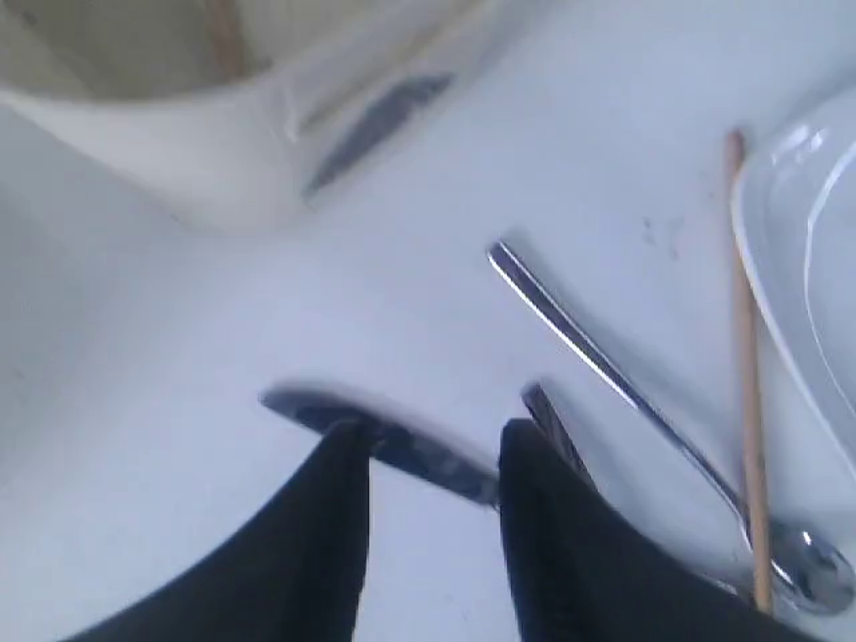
In the picture from the camera on the wrist, what's the up/down difference between the spoon at pixel x=816, y=578 and the gripper's direction line (inches)?
4.4 down
Lateral shift needed to align the end effector with the wooden chopstick at pixel x=736, y=146 (inches)?
5.3 right
Looking down the gripper's axis, how far ahead of the tips is the spoon at pixel x=816, y=578 (inches)?
3.5
What vertical correction in the tool frame aligns the tool tip with the wooden chopstick at pixel x=736, y=146 (inches)?
1.1 up
Which way, and how far, should the hand shift sideways to be centered on the knife at pixel x=415, y=451 (inches)?
0.2 left
What side-to-side motion aligns the claw with the spoon at pixel x=816, y=578 (inches)?
5.5 right
